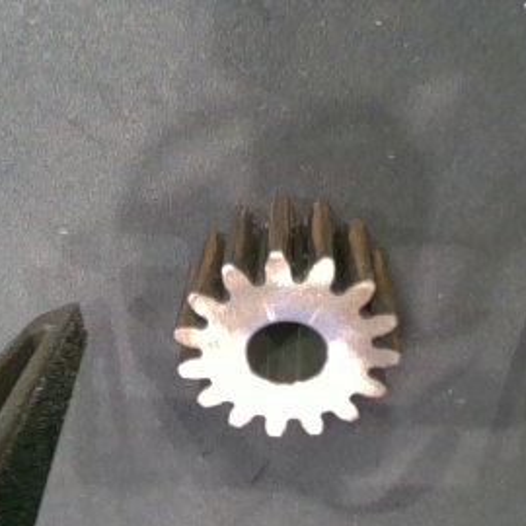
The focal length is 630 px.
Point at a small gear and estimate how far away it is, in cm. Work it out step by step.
Position in the image: (287, 322)
Opposite edges: (279, 197), (290, 419)
Apparent span = sqrt((290 - 279)^2 + (419 - 197)^2) = 222 px
Physical span: about 4.3 cm
Distance from the camera = focal length * physical span / apparent span = 630 * 4.3 / 222 = 12.2 cm
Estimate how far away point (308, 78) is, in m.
0.11
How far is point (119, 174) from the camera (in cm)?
12.3
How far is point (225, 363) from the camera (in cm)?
11.8
